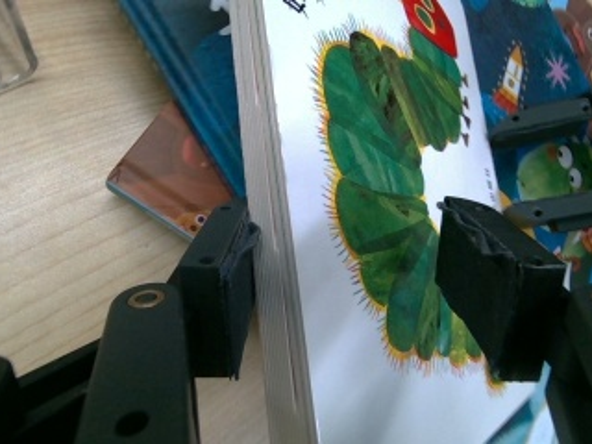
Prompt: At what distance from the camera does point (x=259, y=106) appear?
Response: I'd say 10.1 centimetres.

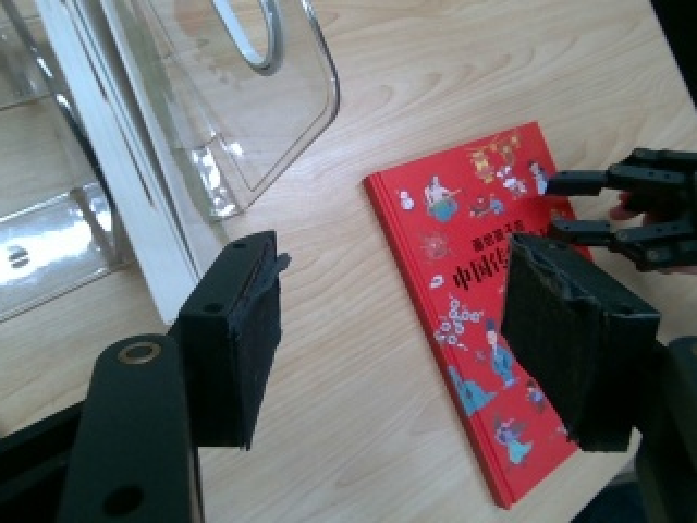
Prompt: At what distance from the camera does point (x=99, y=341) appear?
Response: I'd say 24.2 centimetres.

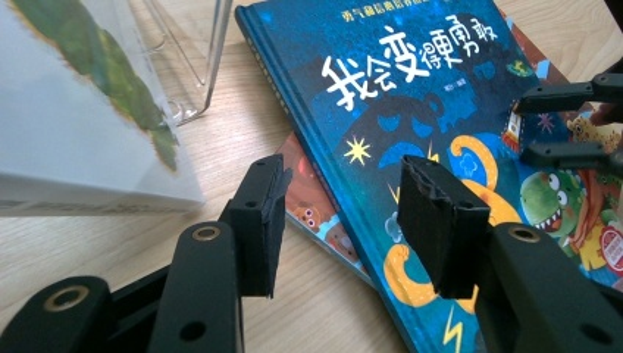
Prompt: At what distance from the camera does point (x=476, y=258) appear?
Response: I'd say 7.6 centimetres.

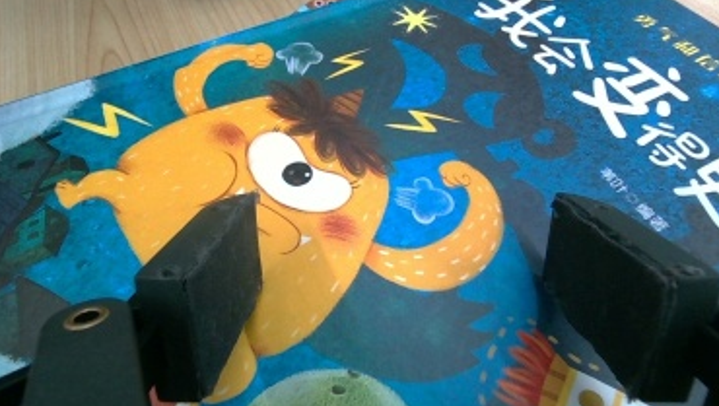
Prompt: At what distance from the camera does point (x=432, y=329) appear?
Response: I'd say 9.7 centimetres.

